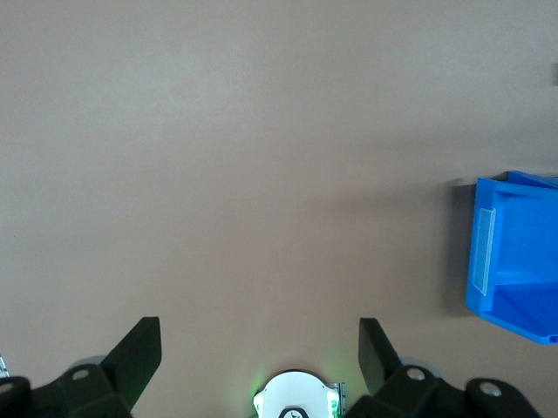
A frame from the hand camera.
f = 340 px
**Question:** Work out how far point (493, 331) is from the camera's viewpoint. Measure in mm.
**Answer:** 667 mm

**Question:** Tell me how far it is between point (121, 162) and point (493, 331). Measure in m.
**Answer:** 0.786 m

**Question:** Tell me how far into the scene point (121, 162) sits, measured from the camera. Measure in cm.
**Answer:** 61.1 cm

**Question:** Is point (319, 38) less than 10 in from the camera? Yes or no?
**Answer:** No

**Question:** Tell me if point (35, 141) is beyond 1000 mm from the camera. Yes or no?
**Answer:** No

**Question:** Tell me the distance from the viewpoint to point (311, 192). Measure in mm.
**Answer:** 615 mm

